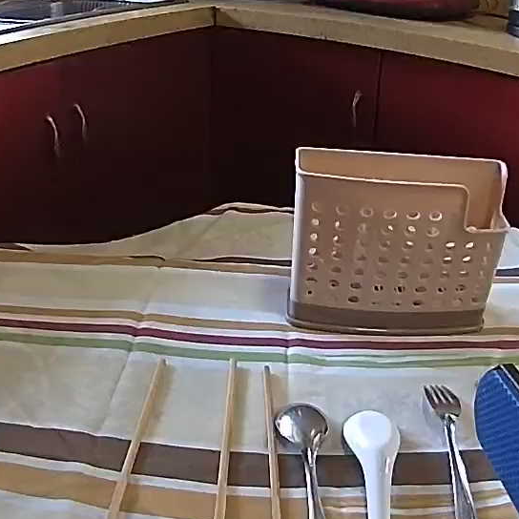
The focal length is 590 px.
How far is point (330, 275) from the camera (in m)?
0.494
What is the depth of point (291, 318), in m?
0.523
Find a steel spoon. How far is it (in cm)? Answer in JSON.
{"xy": [300, 425], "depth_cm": 39.9}
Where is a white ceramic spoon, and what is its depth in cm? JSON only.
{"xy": [368, 429], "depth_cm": 38.5}
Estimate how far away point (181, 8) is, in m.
1.076
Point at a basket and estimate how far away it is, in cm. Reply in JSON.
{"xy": [395, 240], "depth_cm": 46.9}
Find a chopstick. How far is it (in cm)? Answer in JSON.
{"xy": [220, 508], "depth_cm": 34.1}
